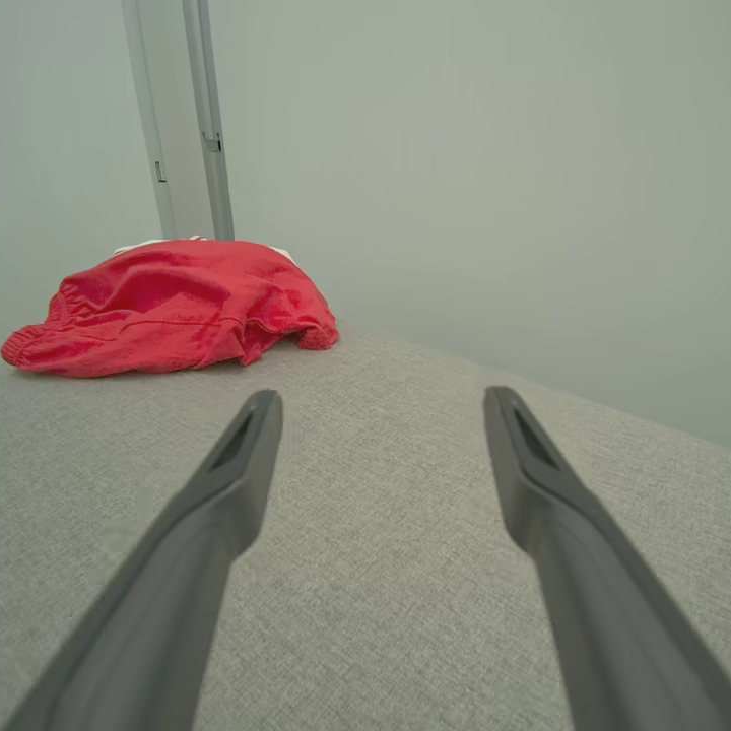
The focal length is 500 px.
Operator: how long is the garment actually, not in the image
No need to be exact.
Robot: 10 inches
